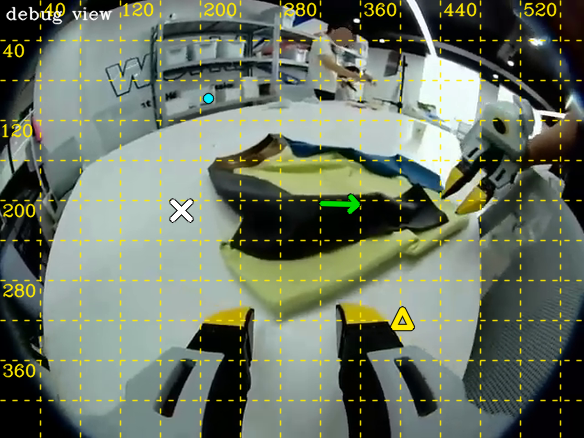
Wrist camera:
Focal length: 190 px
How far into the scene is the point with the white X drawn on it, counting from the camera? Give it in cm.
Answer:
23.4 cm
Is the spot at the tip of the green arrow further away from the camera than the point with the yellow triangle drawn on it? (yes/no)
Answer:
yes
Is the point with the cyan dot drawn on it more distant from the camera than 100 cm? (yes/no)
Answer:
yes
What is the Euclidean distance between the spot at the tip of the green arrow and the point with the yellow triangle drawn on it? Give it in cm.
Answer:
11.7 cm
